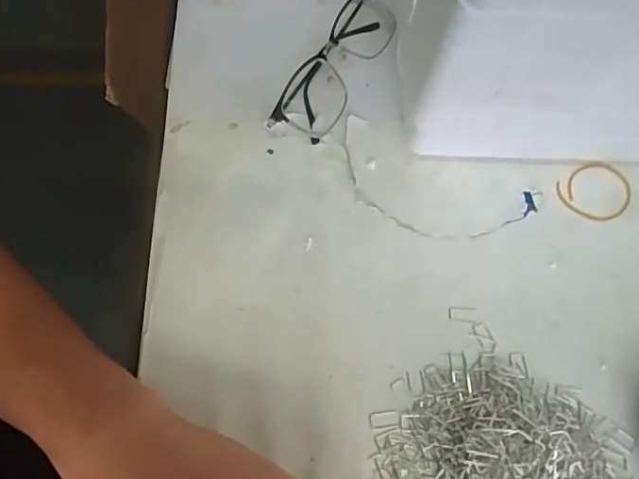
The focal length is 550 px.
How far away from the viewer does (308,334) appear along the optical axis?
32.2cm

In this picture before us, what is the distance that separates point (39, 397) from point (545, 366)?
26.7cm

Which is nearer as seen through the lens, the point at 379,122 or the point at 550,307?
the point at 550,307

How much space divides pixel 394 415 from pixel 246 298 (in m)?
0.105

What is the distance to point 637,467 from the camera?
0.300m

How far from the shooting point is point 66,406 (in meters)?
0.244

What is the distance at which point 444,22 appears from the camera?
26.9 centimetres

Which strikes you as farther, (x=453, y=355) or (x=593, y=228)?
(x=593, y=228)

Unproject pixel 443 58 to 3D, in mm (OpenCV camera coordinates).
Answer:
(64, -93, 290)

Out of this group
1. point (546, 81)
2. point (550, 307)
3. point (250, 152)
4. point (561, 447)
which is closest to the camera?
point (561, 447)

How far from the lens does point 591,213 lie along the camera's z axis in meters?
0.372

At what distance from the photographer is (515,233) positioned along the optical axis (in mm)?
360

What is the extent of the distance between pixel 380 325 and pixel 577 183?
0.557ft

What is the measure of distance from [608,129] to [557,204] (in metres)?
0.054

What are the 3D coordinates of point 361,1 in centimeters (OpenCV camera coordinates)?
(3.1, -18.2, 42.5)

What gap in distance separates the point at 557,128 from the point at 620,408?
0.546 feet

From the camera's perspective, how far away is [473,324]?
0.327 m

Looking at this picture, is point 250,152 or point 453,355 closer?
point 453,355

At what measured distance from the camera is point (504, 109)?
12.87 inches

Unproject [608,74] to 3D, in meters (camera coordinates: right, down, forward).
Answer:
(0.152, -0.088, 0.301)

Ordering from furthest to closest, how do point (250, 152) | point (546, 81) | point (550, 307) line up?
point (250, 152)
point (550, 307)
point (546, 81)

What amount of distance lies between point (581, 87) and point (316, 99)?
0.551 ft

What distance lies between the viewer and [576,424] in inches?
12.03
